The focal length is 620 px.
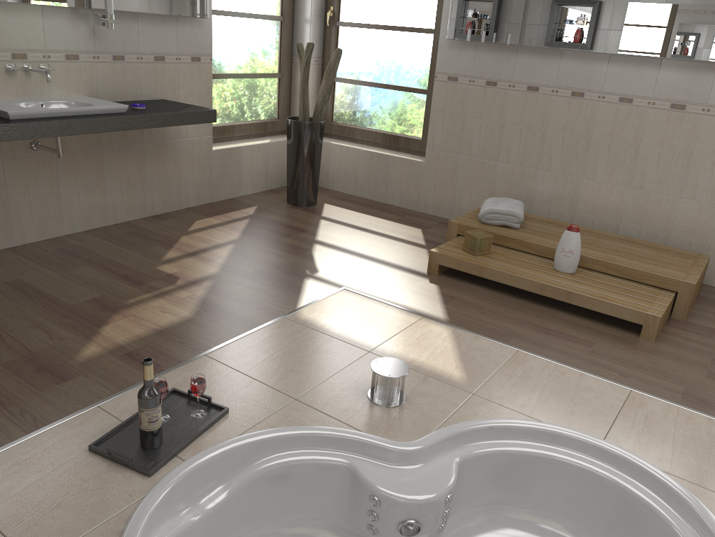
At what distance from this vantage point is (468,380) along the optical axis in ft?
8.40

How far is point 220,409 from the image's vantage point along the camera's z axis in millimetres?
2215

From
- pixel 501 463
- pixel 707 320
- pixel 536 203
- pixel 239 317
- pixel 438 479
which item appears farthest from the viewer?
pixel 536 203

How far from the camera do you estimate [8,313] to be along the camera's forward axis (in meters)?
2.78

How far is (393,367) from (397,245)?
184cm

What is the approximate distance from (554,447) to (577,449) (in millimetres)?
79

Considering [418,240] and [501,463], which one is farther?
[418,240]

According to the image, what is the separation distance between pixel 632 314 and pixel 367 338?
1.34 m

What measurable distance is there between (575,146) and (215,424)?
3093mm

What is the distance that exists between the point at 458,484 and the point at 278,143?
11.9 feet

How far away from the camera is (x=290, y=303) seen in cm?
313

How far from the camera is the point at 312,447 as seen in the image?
213 centimetres

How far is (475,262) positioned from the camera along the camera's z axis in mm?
3511

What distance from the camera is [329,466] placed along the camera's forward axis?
6.89 ft

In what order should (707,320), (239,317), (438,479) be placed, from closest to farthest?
(438,479), (239,317), (707,320)

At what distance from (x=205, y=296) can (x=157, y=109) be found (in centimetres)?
128

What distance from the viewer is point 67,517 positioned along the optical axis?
1704 mm

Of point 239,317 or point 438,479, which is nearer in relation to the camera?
point 438,479

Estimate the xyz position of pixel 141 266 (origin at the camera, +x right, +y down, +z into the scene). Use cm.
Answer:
(-119, -1, 342)

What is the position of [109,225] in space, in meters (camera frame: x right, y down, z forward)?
(-1.61, -0.28, 4.03)

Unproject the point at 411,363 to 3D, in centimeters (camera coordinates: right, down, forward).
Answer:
(23, 41, 266)

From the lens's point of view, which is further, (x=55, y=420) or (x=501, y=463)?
(x=501, y=463)

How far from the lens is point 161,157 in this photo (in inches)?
166
